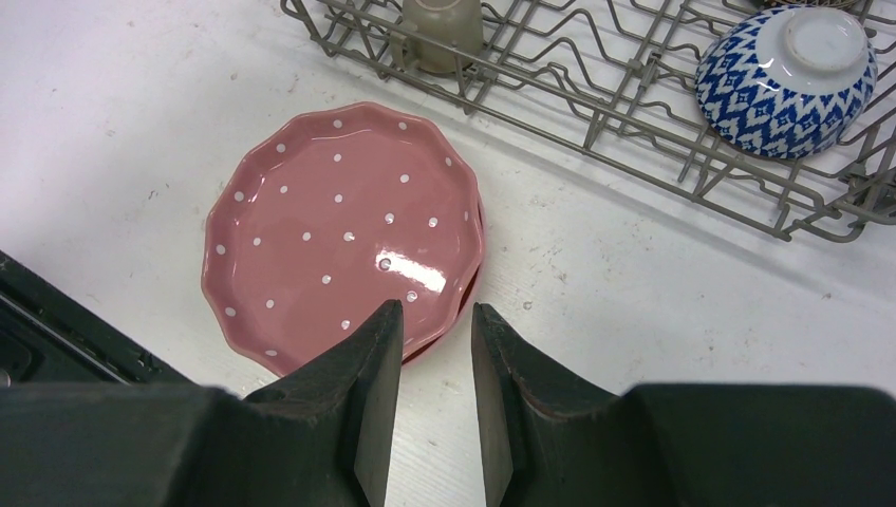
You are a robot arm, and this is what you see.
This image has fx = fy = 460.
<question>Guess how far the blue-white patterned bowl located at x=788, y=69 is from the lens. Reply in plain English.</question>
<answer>The camera is 30.0cm from the blue-white patterned bowl.</answer>
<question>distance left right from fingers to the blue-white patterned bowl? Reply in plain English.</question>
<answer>I'd say 23.1cm to the right.</answer>
